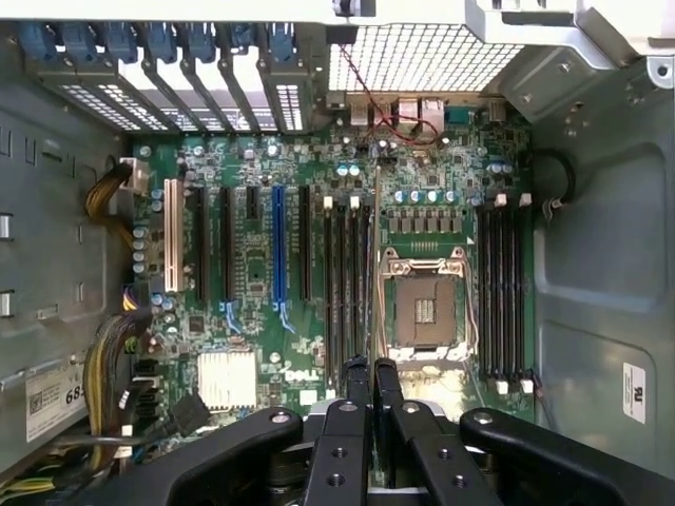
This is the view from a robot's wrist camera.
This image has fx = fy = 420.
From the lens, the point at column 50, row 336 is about nine inches away.
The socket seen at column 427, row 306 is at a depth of thirteen inches.
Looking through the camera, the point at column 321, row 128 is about thirteen inches away.
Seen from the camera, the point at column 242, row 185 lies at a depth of thirteen inches.
